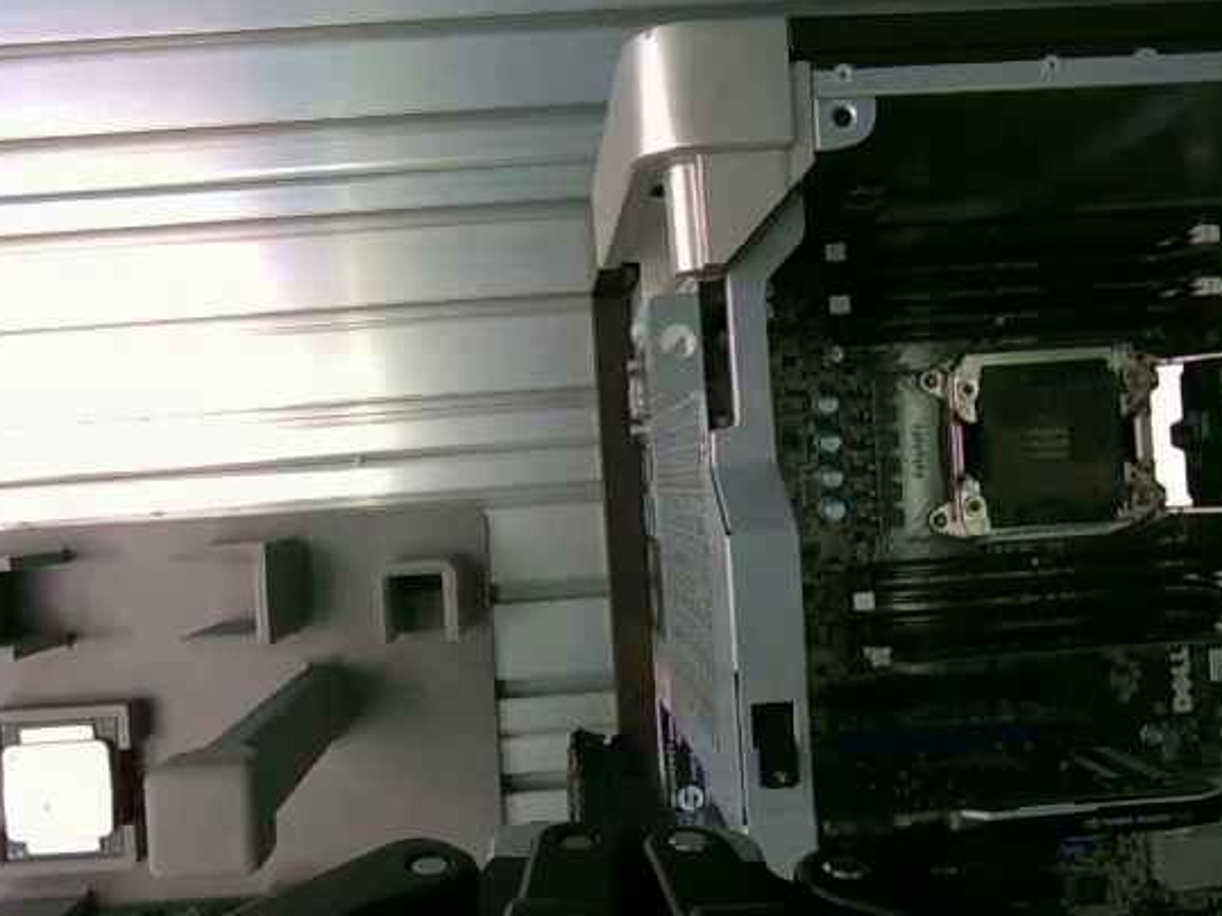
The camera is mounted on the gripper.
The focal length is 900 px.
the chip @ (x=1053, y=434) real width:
6.0 cm
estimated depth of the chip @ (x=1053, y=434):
35.9 cm
